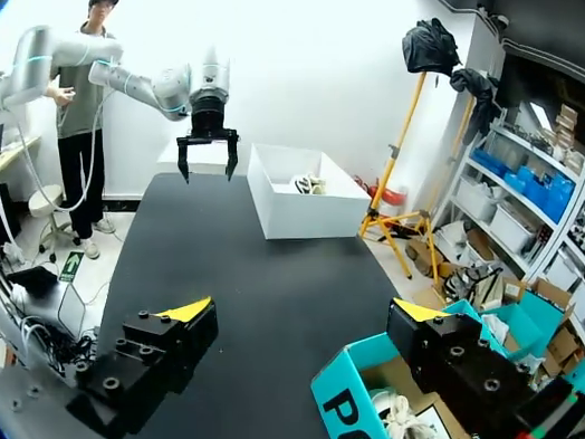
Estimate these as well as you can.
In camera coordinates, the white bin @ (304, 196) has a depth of 576 mm.
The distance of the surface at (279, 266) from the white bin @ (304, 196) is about 180 mm.
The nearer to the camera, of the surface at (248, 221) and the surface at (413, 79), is the surface at (248, 221).
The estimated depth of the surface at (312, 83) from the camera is 1520 mm.
